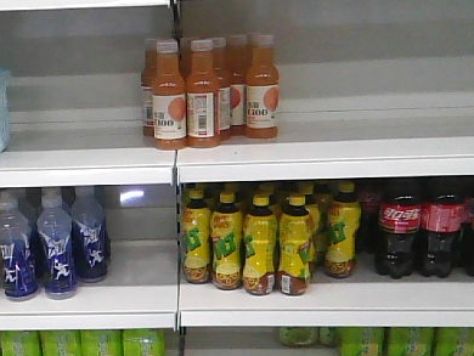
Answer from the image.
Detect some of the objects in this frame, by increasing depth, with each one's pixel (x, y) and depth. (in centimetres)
dark cola bottle: [444, 208]; 104.9 cm
dark cola bottle: [399, 214]; 106.8 cm
orange juice bottle: [168, 85]; 114.5 cm
orange juice bottle: [202, 85]; 114.9 cm
orange juice bottle: [221, 72]; 119.0 cm
orange juice bottle: [263, 77]; 120.4 cm
orange juice bottle: [237, 51]; 123.6 cm

